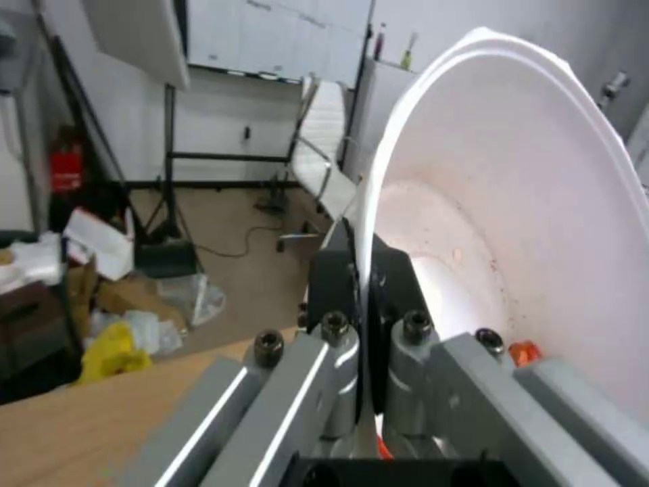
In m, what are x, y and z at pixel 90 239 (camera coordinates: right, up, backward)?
(-1.098, 0.013, -1.529)

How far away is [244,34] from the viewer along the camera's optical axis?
244.6 cm

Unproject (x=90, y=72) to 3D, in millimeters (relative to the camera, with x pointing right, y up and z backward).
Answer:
(-1570, 862, -2185)

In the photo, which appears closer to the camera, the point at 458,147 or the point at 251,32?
the point at 458,147

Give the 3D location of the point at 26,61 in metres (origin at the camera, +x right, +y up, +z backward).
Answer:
(-1.329, 0.608, -1.451)

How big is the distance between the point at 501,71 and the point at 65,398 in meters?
0.678

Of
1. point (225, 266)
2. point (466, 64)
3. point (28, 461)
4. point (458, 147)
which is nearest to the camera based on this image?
point (466, 64)

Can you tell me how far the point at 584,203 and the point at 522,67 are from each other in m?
0.084

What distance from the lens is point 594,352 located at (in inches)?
8.23

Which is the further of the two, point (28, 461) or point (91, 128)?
point (91, 128)

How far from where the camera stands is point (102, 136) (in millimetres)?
2196

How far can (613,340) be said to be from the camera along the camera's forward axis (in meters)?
0.202

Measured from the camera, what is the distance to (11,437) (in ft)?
1.553

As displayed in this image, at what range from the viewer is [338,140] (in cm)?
263.6

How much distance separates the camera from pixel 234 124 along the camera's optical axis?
9.351ft

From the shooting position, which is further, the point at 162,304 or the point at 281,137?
the point at 281,137

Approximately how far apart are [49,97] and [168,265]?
1231 mm

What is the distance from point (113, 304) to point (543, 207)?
5.915 feet

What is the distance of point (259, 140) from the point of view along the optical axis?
3.035 meters

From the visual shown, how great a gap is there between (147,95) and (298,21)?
4.077ft

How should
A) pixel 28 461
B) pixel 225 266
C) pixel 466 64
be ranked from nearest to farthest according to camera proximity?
pixel 466 64 → pixel 28 461 → pixel 225 266

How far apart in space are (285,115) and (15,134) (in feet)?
6.924

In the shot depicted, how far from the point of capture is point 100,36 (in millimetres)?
1398
